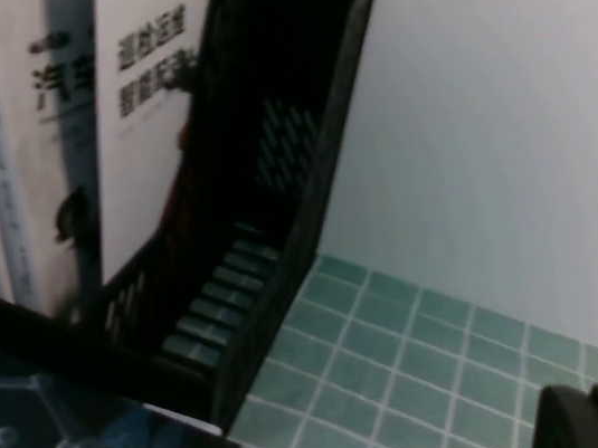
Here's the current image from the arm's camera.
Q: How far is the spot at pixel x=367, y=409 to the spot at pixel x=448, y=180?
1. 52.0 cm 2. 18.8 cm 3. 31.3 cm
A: 2. 18.8 cm
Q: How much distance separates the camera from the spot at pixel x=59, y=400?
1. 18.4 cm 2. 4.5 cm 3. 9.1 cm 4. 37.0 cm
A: 4. 37.0 cm
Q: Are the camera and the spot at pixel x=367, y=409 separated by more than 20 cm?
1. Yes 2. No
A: 1. Yes
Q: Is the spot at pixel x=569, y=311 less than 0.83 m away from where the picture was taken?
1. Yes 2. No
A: 1. Yes
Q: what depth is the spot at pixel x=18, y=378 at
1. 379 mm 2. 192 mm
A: 1. 379 mm
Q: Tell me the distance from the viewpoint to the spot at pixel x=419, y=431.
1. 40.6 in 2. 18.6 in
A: 2. 18.6 in
